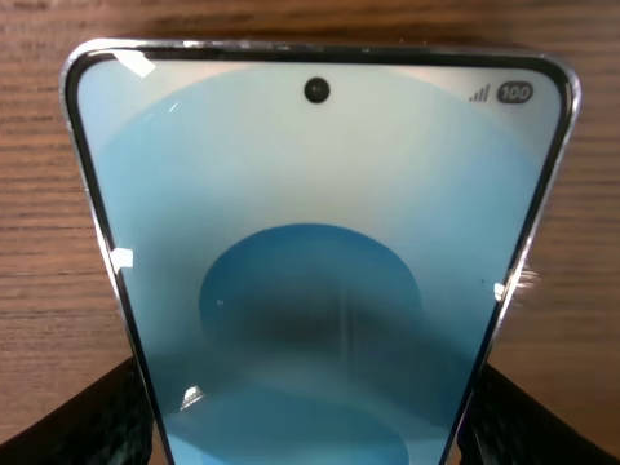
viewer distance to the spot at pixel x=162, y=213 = 7.1cm
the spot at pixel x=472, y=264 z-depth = 7.5cm
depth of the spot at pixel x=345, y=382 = 8.8cm
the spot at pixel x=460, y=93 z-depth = 6.1cm
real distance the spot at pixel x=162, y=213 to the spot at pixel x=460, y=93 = 5.1cm
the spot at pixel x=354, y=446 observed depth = 9.7cm
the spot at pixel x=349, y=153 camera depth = 6.5cm
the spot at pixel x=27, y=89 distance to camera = 6.7cm
